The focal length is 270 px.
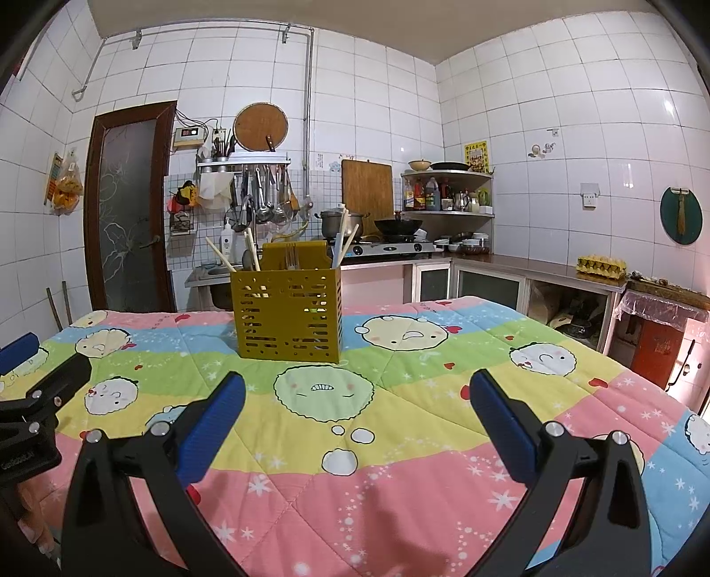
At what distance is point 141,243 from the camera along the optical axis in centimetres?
130.2

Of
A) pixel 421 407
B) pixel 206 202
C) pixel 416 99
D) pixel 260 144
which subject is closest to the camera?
pixel 421 407

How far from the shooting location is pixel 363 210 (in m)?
1.929

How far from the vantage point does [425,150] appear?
2.143m

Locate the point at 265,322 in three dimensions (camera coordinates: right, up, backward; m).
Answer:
(-0.125, -0.044, -0.364)

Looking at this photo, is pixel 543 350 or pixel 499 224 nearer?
pixel 543 350

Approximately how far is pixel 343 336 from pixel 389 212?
1.758 meters

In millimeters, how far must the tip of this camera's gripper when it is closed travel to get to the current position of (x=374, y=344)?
284

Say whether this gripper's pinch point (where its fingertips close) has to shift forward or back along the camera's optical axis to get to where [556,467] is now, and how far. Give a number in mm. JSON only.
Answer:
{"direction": "back", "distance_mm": 85}

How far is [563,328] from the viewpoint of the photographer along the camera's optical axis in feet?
3.567

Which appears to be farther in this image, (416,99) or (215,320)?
(416,99)

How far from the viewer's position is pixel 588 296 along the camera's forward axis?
1173 mm

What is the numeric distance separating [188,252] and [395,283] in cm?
127.6

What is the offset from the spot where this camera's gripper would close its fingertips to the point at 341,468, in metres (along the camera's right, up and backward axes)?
(-0.012, -0.102, -0.052)

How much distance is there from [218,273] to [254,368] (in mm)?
1070

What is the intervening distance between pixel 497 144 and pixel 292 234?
1.732m

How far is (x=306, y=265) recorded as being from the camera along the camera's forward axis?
42.2cm

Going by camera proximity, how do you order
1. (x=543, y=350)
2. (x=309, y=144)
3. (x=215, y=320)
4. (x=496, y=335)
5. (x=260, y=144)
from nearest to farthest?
(x=543, y=350) < (x=496, y=335) < (x=215, y=320) < (x=260, y=144) < (x=309, y=144)

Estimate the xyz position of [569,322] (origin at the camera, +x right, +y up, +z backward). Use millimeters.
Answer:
(1069, -156, -1053)

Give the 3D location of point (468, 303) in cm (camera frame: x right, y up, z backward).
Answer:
(24.8, -2.8, -56.7)

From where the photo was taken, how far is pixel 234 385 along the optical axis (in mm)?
97

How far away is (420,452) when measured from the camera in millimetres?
193

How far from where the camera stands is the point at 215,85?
4.106 ft

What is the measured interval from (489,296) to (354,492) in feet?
4.994

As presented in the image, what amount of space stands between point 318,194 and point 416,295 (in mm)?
931

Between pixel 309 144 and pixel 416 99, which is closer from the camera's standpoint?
pixel 309 144

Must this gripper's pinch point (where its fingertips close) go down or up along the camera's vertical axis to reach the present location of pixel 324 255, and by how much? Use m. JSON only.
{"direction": "up", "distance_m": 0.092}
